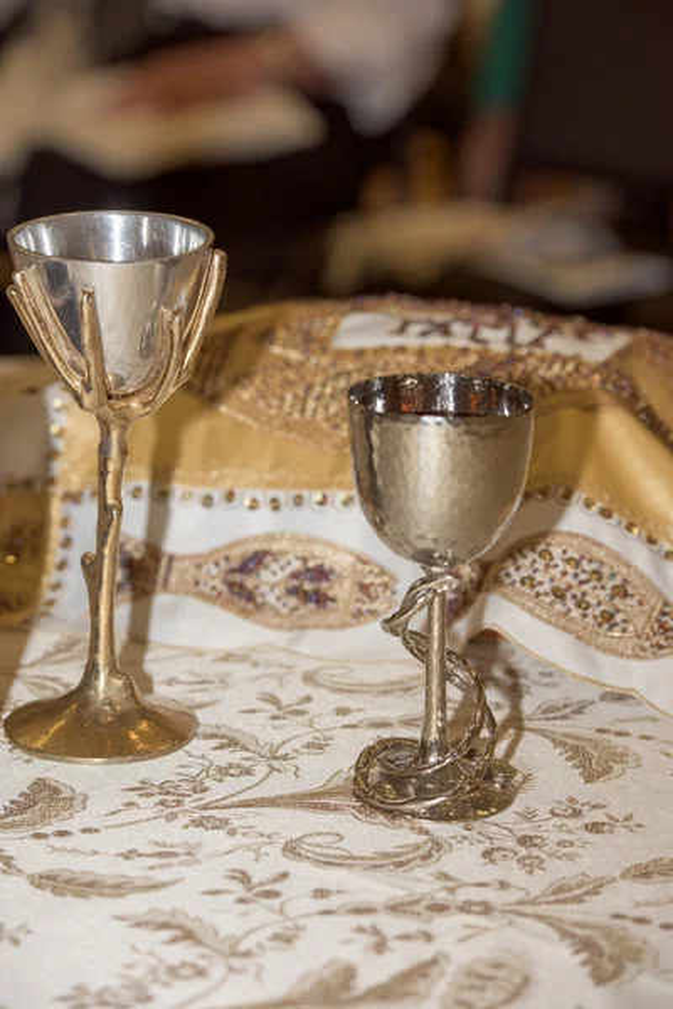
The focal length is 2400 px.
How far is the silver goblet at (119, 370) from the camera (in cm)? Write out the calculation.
Opposite edges: (115, 212), (112, 762)
Real span ≈ 19.7 cm
Span in the image = √((115 − 112)² + (762 − 212)²) = 550 px
Depth = focal length × real span / span in the image = 2400 × 19.7 / 550 = 86.0 cm
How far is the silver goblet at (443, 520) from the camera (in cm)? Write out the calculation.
Opposite edges: (441, 374), (441, 820)
Real span ≈ 15.2 cm
Span in the image = 820 − 374 = 446 px
Depth = focal length × real span / span in the image = 2400 × 15.2 / 446 = 81.8 cm
